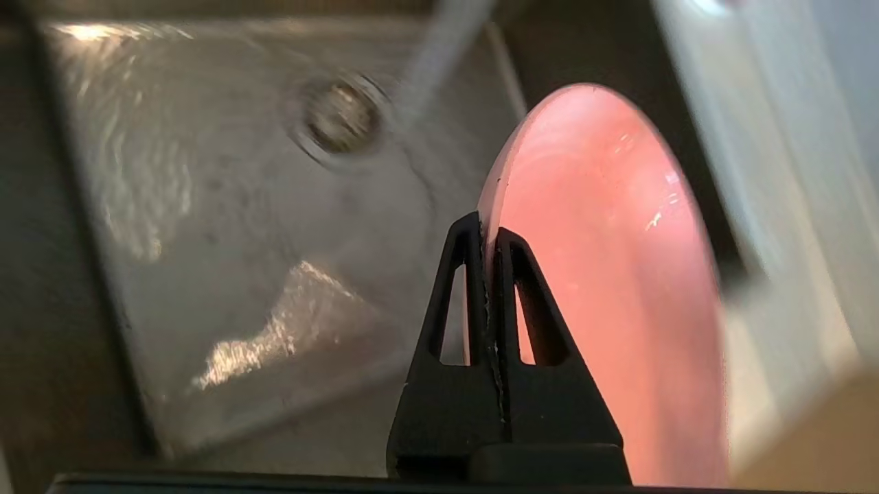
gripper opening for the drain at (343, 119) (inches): 3
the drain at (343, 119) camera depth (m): 0.49
